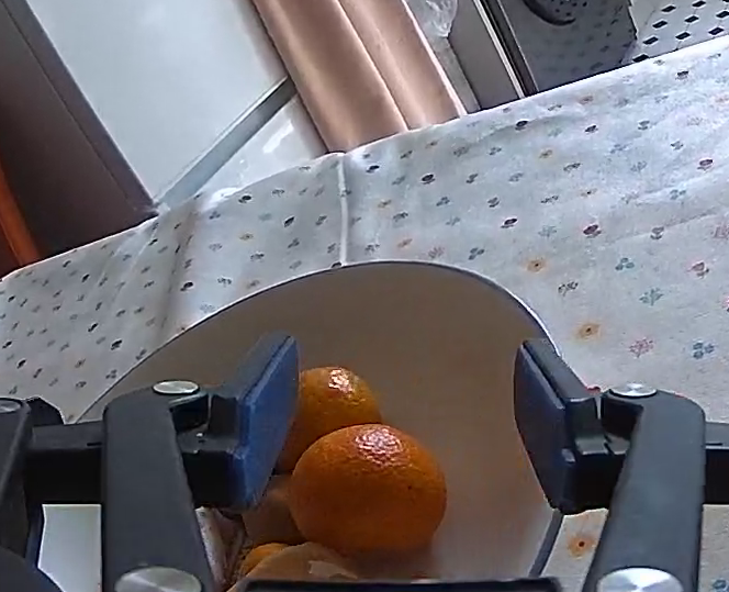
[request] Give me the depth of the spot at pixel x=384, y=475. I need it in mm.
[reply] roughly 214 millimetres
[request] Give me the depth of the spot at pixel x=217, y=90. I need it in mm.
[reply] roughly 1136 millimetres
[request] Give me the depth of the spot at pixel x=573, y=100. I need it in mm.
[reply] roughly 408 millimetres
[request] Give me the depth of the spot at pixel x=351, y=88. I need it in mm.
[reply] roughly 1253 millimetres
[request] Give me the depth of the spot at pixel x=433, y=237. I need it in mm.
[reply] roughly 370 millimetres
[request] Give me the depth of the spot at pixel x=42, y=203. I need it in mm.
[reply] roughly 1189 millimetres
